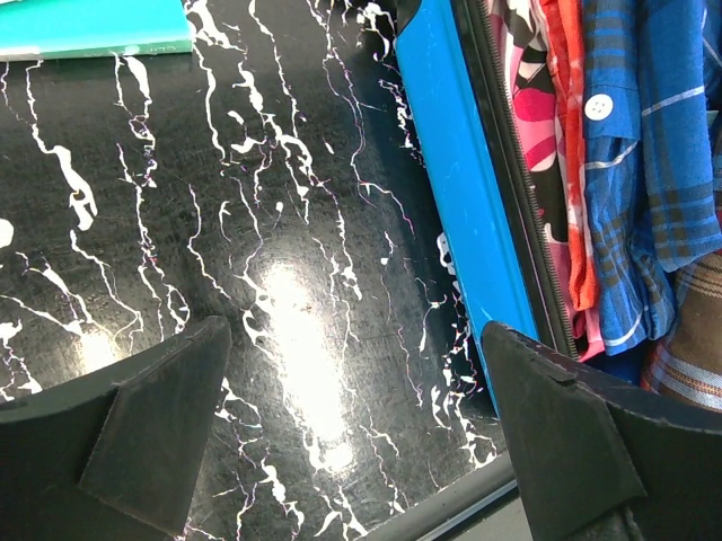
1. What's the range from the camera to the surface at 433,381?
The camera is 0.360 meters from the surface at 433,381.
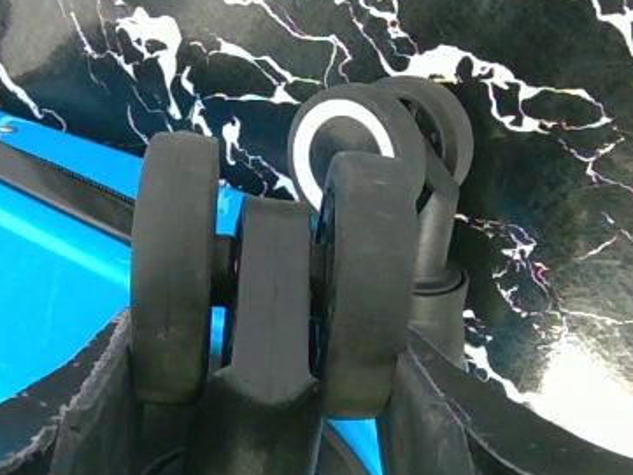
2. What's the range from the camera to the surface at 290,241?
The camera is 0.132 meters from the surface at 290,241.
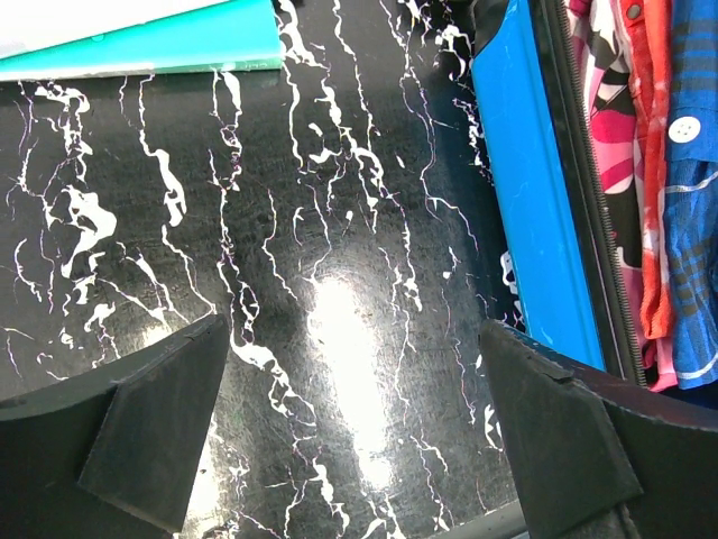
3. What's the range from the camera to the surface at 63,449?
The camera is 0.067 meters from the surface at 63,449.
